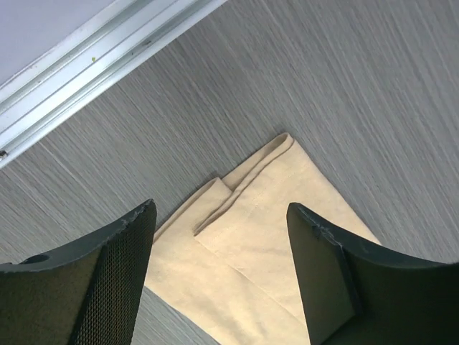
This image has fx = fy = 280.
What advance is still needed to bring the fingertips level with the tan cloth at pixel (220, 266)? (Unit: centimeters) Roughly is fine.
Around 3 centimeters

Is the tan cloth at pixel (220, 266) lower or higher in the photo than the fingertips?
Lower

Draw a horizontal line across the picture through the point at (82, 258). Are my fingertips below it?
No

